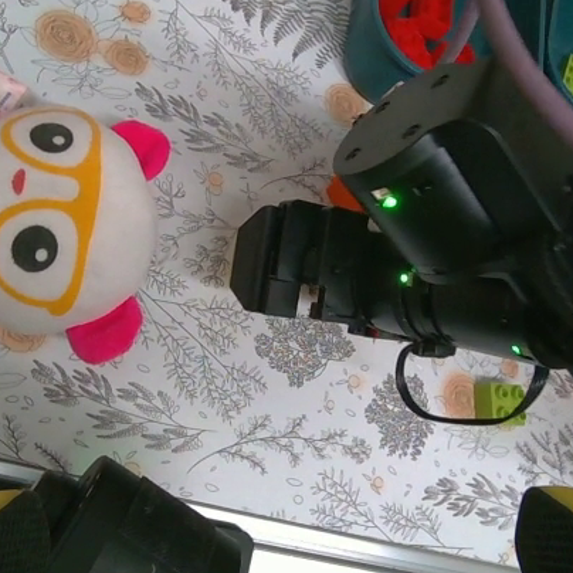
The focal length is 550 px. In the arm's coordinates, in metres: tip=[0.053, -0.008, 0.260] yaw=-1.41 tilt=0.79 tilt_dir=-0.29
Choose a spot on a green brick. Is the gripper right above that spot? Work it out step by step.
Green brick: pixel (497, 399)
Spot straight below the gripper: (101, 470)
Error right in the image ≈ 0.284 m
Error up in the image ≈ 0.045 m
Image right, in the arm's axes = (cos(yaw), sin(yaw)) = (cos(-1.41), sin(-1.41)) = (0.160, -0.987)
Image up, in the arm's axes = (-sin(yaw), cos(yaw)) = (0.987, 0.160)
Move = error right × image right + error up × image up = 0.284 × (0.160, -0.987) + 0.045 × (0.987, 0.160) = (0.090, -0.273) m
Target = tip + move = (0.053, -0.008) + (0.090, -0.273) = (0.143, -0.281) m
Length of the move = √(0.090² + (-0.273)²) = 0.287 m
Lined up (within 0.02 m)? 0.287 ≥ 0.02, so no
